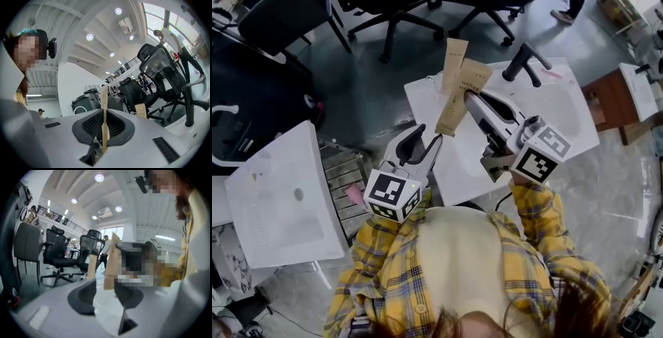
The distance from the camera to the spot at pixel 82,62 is 16.9 ft.
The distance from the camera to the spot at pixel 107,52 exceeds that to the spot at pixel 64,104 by 14.4 ft.
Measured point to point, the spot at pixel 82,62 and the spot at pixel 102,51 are 8.3 ft apart.
